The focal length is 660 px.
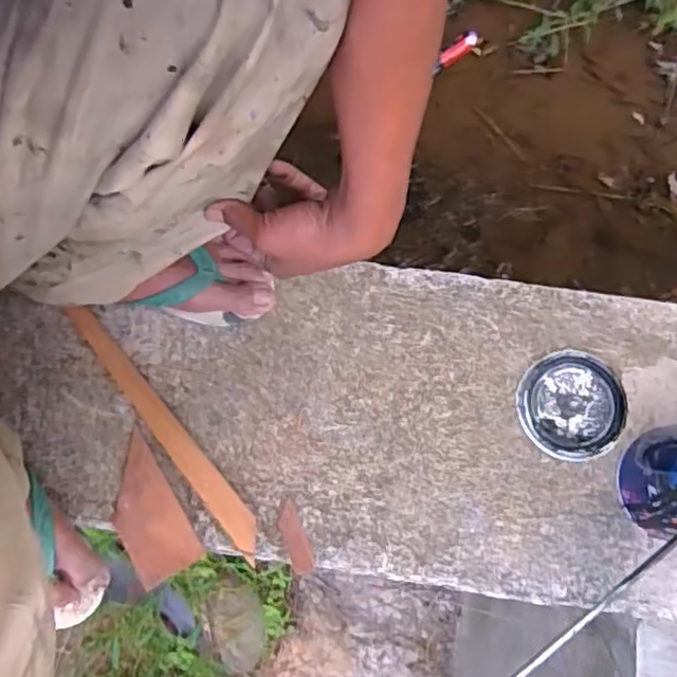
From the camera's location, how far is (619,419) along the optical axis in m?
0.631

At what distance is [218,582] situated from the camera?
1.145 meters

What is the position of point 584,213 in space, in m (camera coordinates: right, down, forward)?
(0.540, -0.275, 1.444)

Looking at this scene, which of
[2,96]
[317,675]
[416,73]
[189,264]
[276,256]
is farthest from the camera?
[317,675]

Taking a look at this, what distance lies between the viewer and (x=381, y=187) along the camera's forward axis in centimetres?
41.3

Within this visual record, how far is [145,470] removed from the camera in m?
0.617

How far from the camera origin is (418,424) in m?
0.631

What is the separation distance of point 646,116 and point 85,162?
4.759 feet

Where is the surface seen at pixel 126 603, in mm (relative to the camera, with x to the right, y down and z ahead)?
(-356, 445, 1103)

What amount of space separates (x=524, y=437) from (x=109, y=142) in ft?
1.521

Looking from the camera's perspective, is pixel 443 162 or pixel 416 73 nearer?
pixel 416 73

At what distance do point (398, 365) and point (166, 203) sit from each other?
1.037 ft

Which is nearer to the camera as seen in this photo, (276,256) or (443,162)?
(276,256)

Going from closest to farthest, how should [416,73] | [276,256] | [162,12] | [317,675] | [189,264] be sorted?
1. [162,12]
2. [416,73]
3. [276,256]
4. [189,264]
5. [317,675]

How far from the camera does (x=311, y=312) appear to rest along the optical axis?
25.59 inches

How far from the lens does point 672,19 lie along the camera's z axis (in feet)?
4.588

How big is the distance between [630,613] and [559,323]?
0.275 m

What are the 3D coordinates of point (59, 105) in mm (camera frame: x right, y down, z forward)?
(-126, -106, 298)

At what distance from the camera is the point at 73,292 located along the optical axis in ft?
1.906

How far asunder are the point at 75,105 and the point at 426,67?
0.590ft

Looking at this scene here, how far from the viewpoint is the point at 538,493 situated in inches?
24.35

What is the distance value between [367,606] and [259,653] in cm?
20.4

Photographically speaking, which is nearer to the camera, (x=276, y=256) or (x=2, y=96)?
(x=2, y=96)
